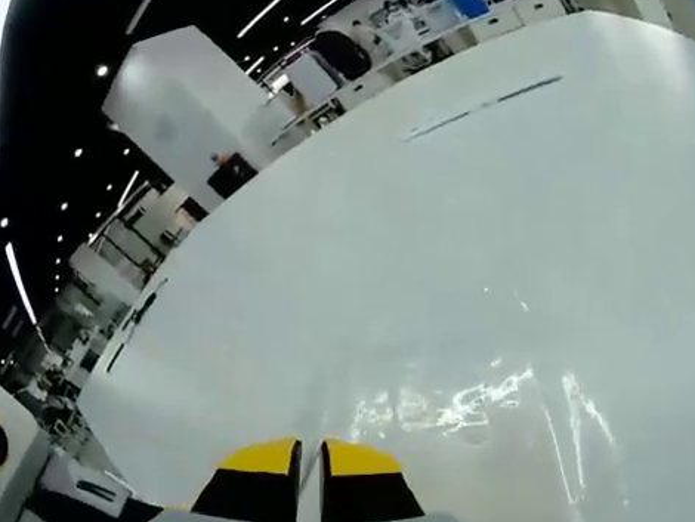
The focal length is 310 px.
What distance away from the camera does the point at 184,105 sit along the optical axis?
81.87 inches

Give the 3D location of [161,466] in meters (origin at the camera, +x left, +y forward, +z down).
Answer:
(0.209, 0.257, 0.236)

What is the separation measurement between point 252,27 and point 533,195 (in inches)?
197.97

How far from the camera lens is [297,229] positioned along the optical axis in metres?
0.493

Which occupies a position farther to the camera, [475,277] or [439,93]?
[439,93]

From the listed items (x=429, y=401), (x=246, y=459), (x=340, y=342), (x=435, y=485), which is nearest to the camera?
(x=246, y=459)

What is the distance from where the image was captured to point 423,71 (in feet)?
2.789

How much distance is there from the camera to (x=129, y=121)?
2219mm

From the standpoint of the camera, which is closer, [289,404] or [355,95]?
[289,404]

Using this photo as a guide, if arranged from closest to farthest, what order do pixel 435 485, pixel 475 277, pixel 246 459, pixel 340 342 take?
pixel 246 459 → pixel 435 485 → pixel 475 277 → pixel 340 342

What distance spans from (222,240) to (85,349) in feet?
14.535

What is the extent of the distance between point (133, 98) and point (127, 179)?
3.136m

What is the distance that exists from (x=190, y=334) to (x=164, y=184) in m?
3.224

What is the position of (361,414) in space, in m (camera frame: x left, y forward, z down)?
(-0.011, 0.184, 0.097)

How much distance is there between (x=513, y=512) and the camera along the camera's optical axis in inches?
3.55

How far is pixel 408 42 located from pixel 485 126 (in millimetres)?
1965

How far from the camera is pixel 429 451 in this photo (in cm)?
14.0

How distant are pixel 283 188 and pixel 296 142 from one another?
2.047 m

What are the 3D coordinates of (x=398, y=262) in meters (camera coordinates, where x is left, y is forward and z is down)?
(-0.045, 0.277, 0.001)

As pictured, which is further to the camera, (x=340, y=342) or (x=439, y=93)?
(x=439, y=93)

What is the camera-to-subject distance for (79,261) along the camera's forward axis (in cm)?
420.9

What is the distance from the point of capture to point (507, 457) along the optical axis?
4.45 inches

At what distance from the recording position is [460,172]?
0.318m
